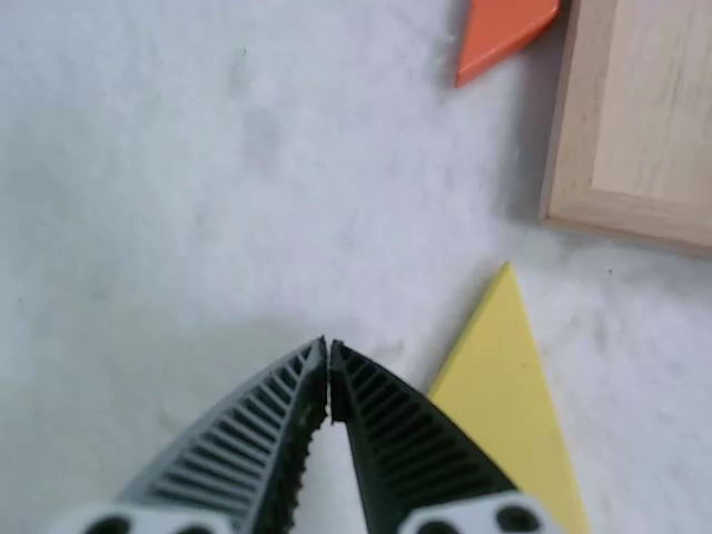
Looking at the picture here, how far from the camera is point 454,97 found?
0.524 ft

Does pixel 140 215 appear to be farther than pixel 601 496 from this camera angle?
Yes

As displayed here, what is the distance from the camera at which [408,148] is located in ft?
0.52

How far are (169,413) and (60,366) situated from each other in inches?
1.49

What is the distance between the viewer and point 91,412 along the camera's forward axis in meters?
0.15

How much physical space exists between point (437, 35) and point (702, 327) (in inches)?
4.71

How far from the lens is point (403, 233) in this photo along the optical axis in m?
0.15

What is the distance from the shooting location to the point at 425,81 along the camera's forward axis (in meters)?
0.16

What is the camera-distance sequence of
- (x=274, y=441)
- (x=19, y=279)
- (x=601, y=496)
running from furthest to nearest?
1. (x=19, y=279)
2. (x=601, y=496)
3. (x=274, y=441)

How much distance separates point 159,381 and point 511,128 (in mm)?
133

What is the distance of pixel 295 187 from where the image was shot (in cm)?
16.0

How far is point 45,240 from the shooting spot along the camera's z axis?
162 mm

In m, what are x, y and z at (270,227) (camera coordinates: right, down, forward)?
(-0.027, -0.013, 0.158)

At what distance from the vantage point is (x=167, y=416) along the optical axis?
0.496 ft

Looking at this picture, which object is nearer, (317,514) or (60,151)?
(317,514)

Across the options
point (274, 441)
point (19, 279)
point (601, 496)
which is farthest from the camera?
point (19, 279)

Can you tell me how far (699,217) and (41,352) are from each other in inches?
7.75

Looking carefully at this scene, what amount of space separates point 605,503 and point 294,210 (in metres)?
0.12

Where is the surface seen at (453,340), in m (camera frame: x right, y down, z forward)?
(0.029, 0.021, 0.150)

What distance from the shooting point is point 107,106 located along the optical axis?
6.59 inches

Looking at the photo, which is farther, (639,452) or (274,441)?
(639,452)

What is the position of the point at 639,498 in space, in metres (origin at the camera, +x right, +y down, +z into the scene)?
(0.078, 0.063, 0.139)

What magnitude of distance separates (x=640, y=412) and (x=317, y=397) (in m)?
0.09
